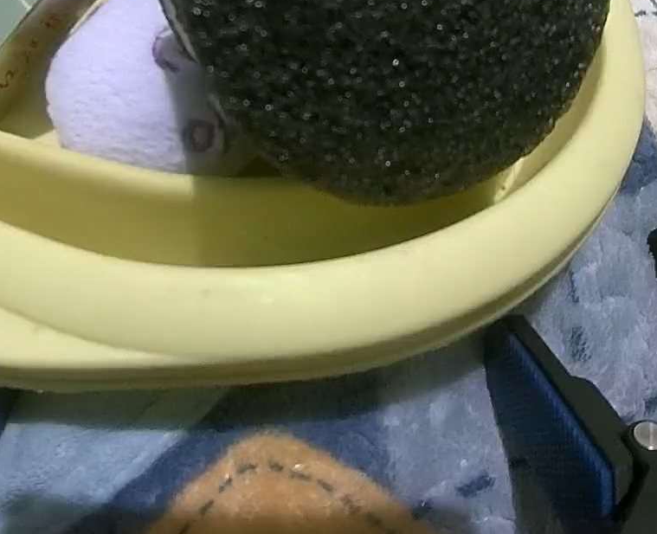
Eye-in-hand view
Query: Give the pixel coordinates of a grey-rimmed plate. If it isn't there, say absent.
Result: absent
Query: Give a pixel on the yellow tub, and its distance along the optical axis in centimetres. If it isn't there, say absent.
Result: <175, 292>, 5.8cm
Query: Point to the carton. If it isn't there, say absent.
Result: absent
